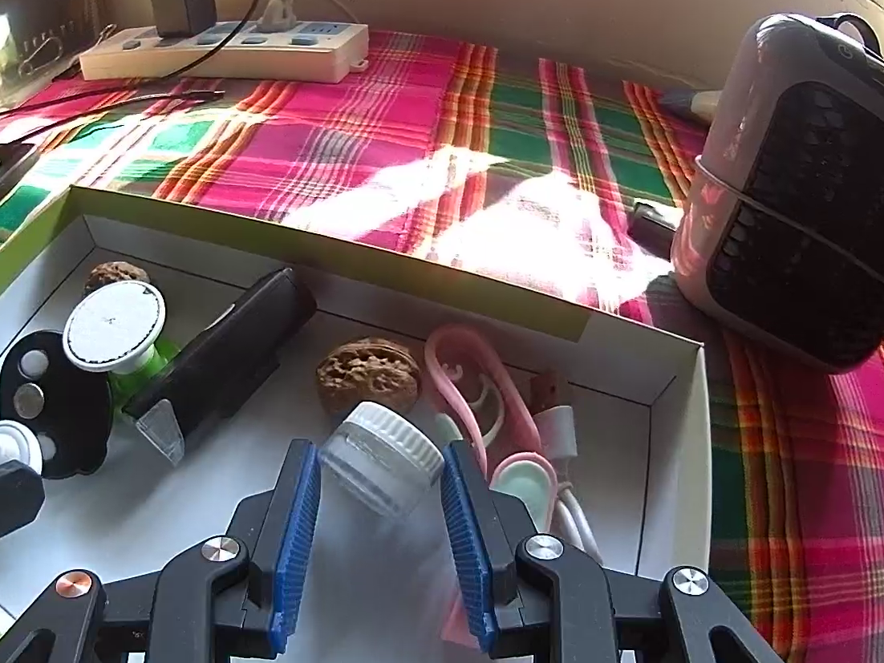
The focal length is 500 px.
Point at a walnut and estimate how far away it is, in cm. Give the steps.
Position in the image: (362, 369)
Edges: (316, 378), (420, 374)
Apparent span = sqrt((420 - 316)**2 + (378 - 374)**2) = 104 px
True span ~ 2.9 cm
Distance from the camera = focal length * true span / apparent span = 500 * 2.9 / 104 = 13.9 cm
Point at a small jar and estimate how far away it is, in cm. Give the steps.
Position in the image: (380, 457)
Edges: (338, 427), (424, 492)
Apparent span = sqrt((424 - 338)**2 + (492 - 427)**2) = 108 px
True span ~ 2.5 cm
Distance from the camera = focal length * true span / apparent span = 500 * 2.5 / 108 = 11.6 cm
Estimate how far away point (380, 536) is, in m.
0.125
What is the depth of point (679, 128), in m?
0.303
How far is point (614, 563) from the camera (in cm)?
11.7
